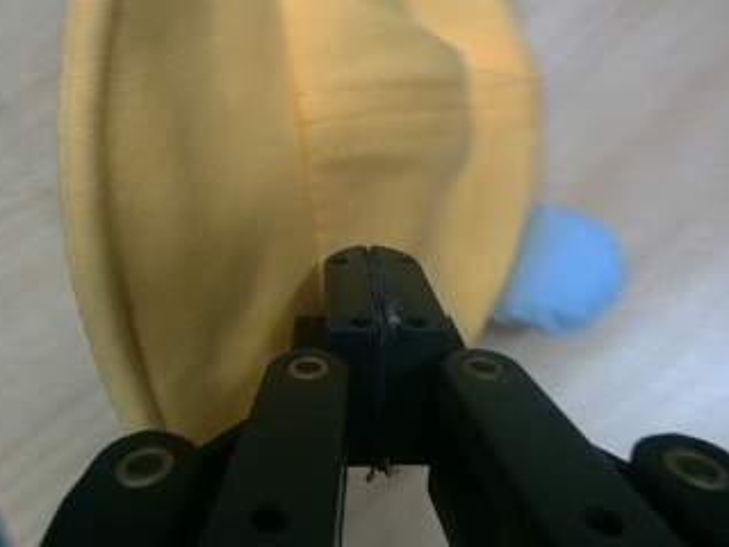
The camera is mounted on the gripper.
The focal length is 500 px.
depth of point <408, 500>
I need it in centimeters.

around 16.1 cm

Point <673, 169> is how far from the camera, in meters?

around 0.177 m

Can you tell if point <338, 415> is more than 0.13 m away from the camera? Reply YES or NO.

NO

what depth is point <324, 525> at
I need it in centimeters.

around 4.8 cm

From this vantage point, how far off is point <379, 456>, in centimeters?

around 8.5 cm

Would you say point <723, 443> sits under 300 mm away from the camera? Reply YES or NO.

YES

